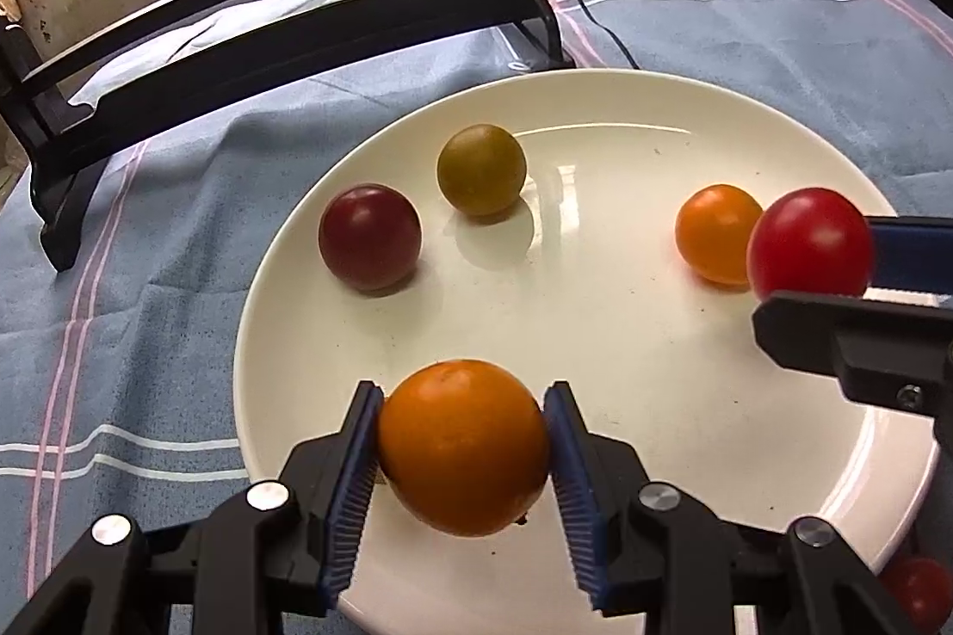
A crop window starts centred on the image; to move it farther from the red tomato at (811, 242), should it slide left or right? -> Left.
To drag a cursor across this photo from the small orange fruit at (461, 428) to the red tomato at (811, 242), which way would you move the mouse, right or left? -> Right.
